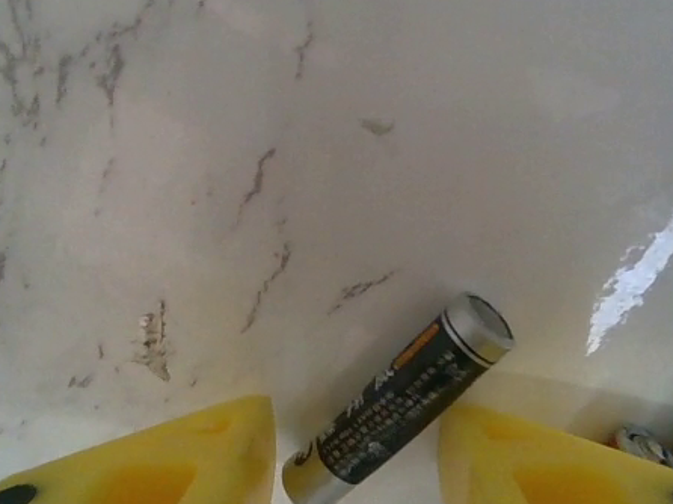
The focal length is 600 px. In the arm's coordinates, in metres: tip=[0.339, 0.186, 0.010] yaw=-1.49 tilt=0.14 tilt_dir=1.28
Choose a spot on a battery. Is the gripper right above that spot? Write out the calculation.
Battery: pixel (470, 337)
Spot straight below the gripper: (358, 428)
Error right in the image ~ 0.016 m
Error up in the image ~ 0.023 m
Image right, in the arm's axes = (cos(yaw), sin(yaw)) = (cos(-1.49), sin(-1.49)) = (0.081, -0.997)
Image up, in the arm's axes = (-sin(yaw), cos(yaw)) = (0.997, 0.081)
Move = error right * image right + error up * image up = 0.016 * (0.081, -0.997) + 0.023 * (0.997, 0.081) = (0.024, -0.014) m
New position = tip + move = (0.339, 0.186) + (0.024, -0.014) = (0.363, 0.172) m
Distance to move = sqrt(0.024**2 + (-0.014)**2) = 0.028 m
Lined up (within 0.02 m)? 0.028 >= 0.02, so no
